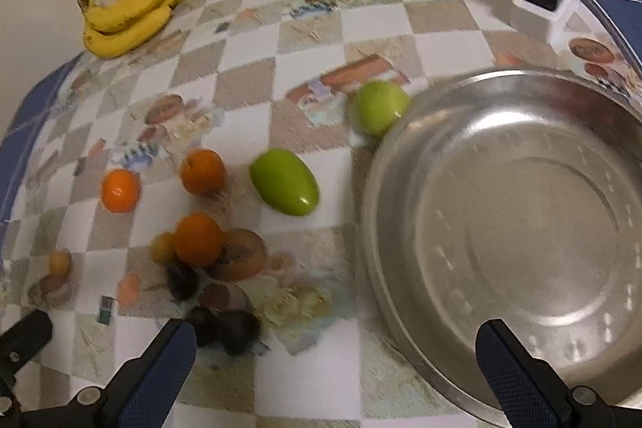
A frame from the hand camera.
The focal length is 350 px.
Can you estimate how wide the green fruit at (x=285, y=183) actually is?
1.4 in
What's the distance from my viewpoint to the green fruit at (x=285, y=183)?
8.4 in
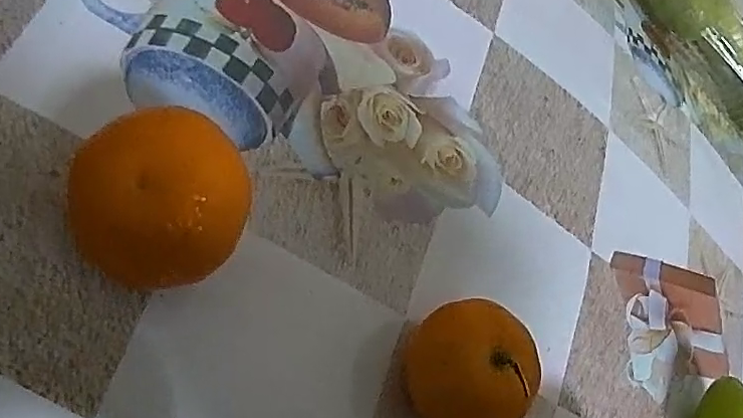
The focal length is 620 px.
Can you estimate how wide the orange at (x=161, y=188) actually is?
1.5 in
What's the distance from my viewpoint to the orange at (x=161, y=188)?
4.6 in
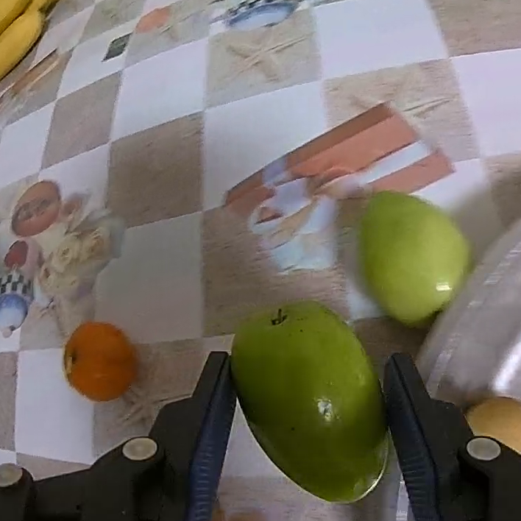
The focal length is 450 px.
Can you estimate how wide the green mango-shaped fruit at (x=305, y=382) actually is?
1.3 in
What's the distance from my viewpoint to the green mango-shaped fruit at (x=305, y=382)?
4.0 in
